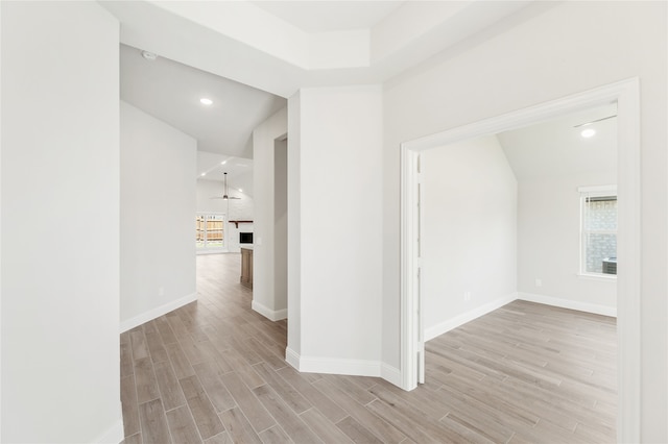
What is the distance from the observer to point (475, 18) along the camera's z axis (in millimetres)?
1744

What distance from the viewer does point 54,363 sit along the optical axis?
1.41m

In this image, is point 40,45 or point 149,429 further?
point 149,429

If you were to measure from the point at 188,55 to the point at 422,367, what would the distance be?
10.8ft

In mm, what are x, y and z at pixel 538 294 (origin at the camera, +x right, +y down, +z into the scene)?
(3781, 1344, 5043)

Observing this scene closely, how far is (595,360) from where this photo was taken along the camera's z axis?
292cm

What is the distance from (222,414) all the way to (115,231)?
60.6 inches

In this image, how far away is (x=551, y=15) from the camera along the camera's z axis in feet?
5.05

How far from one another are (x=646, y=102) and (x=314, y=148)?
2.18m

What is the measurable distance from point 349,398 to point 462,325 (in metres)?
2.36

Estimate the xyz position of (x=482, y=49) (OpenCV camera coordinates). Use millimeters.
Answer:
(1012, -1175, 1852)

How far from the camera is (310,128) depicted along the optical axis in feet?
8.86

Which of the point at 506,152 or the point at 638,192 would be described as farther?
the point at 506,152

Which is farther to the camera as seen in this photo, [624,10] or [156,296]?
[156,296]

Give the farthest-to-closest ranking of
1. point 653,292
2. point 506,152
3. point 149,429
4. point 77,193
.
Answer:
1. point 506,152
2. point 149,429
3. point 77,193
4. point 653,292

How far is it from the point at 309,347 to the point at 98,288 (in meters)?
1.80

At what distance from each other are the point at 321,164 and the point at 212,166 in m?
7.52

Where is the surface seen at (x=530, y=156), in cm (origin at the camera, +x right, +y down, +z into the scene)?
(347, -115, 480)

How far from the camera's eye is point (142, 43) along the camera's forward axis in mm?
1992

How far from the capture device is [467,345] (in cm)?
326

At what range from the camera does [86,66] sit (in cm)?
157

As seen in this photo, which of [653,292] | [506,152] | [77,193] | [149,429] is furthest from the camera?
[506,152]

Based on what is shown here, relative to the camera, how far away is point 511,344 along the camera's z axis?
3291 mm
